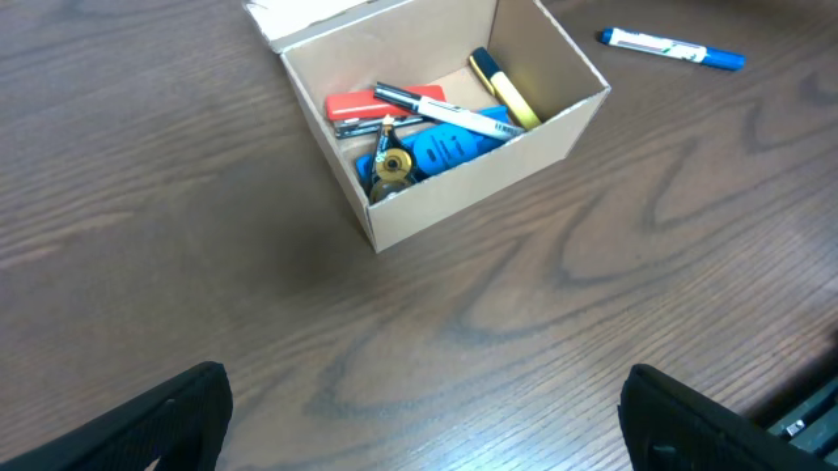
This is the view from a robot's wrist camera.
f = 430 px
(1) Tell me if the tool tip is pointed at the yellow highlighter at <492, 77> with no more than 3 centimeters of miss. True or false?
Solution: false
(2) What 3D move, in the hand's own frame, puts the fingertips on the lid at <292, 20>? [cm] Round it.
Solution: 13 centimeters to the left, 8 centimeters up, 39 centimeters forward
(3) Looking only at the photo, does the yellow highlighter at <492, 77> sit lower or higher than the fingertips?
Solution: higher
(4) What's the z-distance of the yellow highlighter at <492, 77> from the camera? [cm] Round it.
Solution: 39 centimeters
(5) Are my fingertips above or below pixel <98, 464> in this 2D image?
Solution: above
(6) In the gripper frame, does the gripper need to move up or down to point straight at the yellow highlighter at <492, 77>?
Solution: up
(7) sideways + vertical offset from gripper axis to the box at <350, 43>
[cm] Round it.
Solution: 5 centimeters to the left, 6 centimeters up
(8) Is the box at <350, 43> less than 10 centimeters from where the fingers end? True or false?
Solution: false
